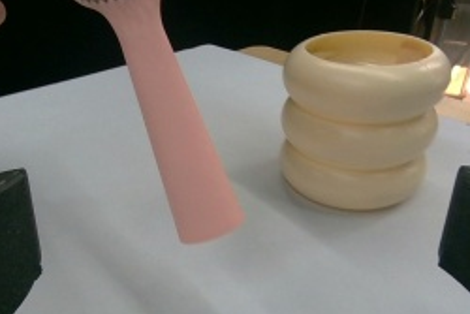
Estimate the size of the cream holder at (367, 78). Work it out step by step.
Physical size ≈ 13.0 cm
Edges: (361, 210), (369, 31)
Size in pixels = √((369 - 361)² + (210 - 31)²) = 179 px
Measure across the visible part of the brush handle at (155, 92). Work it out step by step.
Physical size ≈ 10.1 cm
Edges: (122, 11), (215, 235)
Size in pixels = √((215 - 122)² + (235 - 11)²) = 243 px
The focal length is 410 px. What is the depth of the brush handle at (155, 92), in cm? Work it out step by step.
Distance from the camera = focal length · physical size / size in pixels = 410 · 10.1 / 243 = 17.0 cm
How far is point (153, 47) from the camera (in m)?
0.17
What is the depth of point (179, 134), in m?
0.18
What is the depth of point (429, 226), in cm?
26.6
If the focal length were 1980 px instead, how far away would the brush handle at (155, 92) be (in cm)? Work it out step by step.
Distance from the camera = focal length · physical size / size in pixels = 1980 · 10.1 / 243 = 82.3 cm
